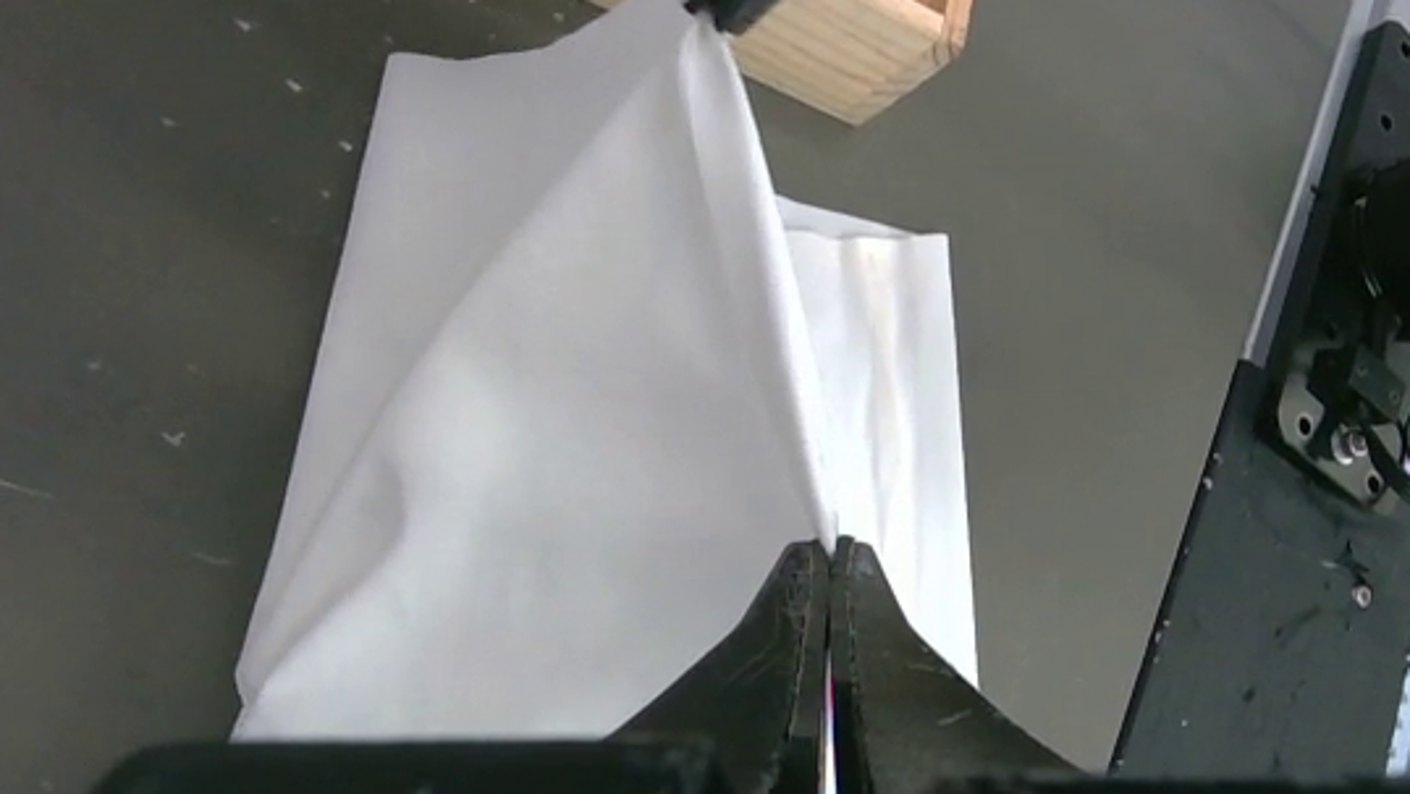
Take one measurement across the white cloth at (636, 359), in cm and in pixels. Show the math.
Actual span ≈ 16.2 cm
Edge pixels: (316, 376), (952, 344)
Span in pixels = √((952 - 316)² + (376 - 344)²) = 637 px
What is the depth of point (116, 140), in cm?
19.7
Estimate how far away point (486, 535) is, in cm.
18.9
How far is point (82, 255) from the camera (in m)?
0.192
